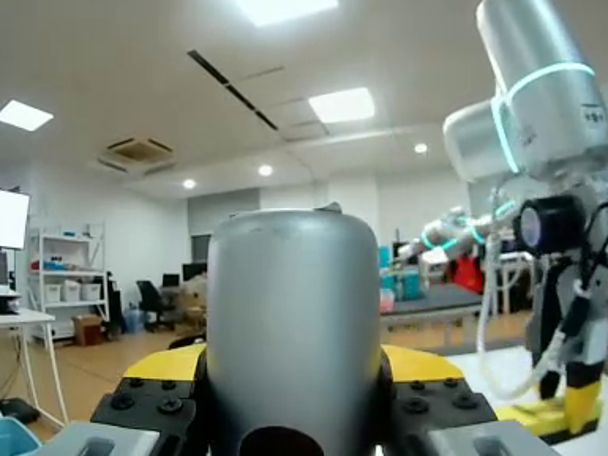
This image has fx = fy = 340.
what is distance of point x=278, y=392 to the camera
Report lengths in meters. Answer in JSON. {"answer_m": 0.073}
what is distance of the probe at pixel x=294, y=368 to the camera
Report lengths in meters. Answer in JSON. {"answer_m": 0.074}
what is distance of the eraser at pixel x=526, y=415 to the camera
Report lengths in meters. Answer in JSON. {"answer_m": 0.190}
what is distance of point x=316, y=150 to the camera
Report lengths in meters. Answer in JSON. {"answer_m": 4.388}
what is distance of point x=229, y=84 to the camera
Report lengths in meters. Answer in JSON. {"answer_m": 2.748}
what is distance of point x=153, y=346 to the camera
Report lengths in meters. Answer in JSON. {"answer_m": 3.802}
